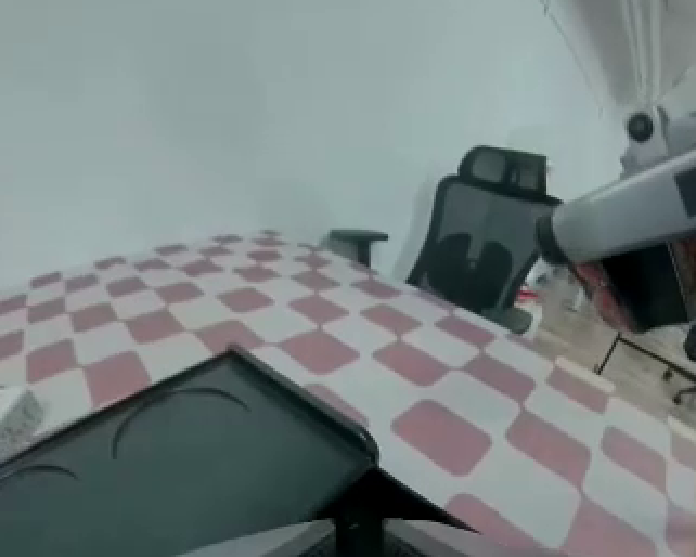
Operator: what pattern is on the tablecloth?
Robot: Pink and white checks
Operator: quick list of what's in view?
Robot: A checked tablecloth, a dark tray-like item, a black office chair, part of a robot arm, a pale wall and some wooden floor.
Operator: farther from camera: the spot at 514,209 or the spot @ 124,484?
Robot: the spot at 514,209
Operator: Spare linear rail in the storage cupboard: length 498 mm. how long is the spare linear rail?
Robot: 498 mm
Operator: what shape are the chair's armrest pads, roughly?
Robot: They look like flat, elongated pads.
